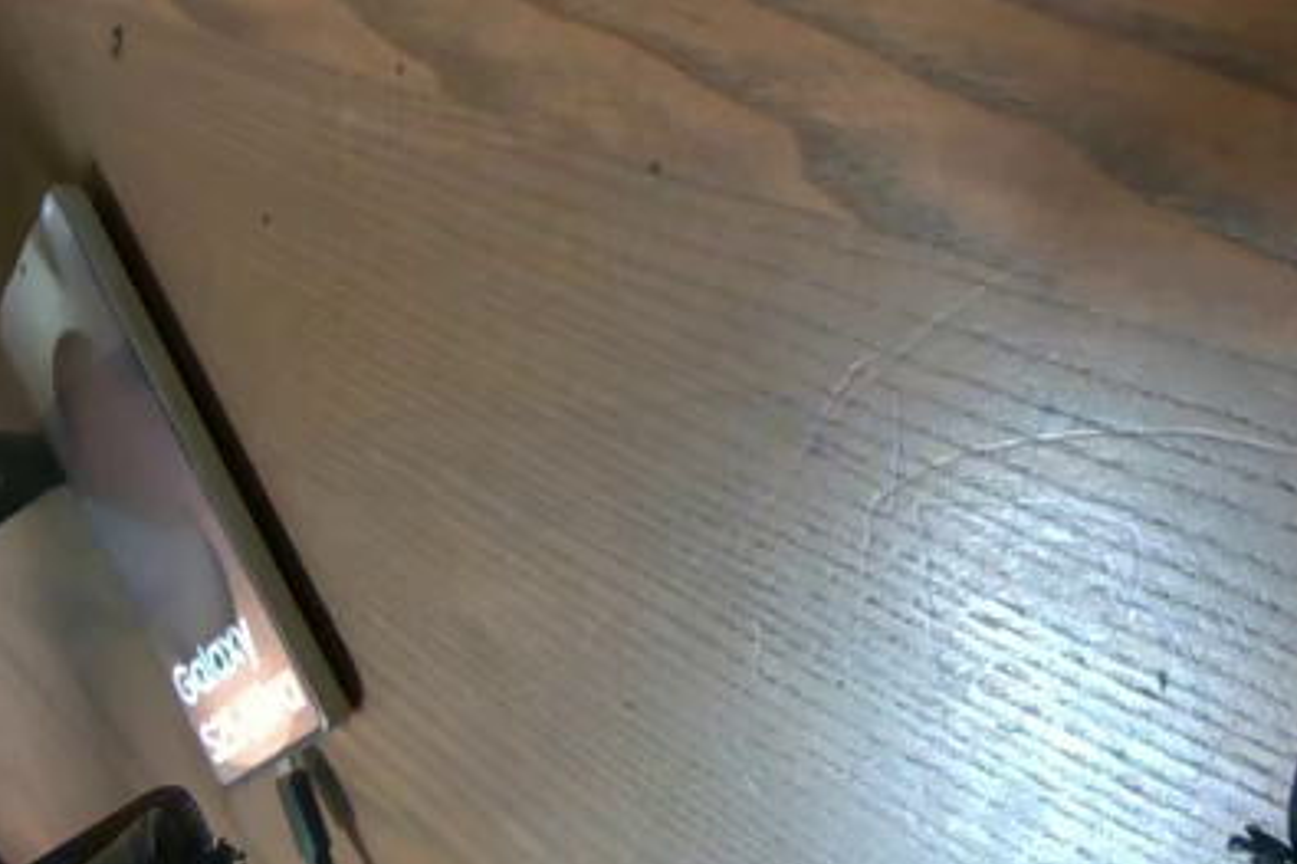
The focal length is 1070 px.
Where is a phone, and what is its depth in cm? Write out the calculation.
Location: (244, 668)
Endpoints: (26, 247), (288, 755)
Size in the image = sqrt((288 - 26)^2 + (755 - 247)^2) = 572 px
Physical size: about 15.5 cm
Distance = focal length * physical size / size in the image = 1070 * 15.5 / 572 = 29.0 cm
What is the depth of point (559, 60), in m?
0.18
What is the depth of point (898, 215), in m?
0.15
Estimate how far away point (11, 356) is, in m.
0.31
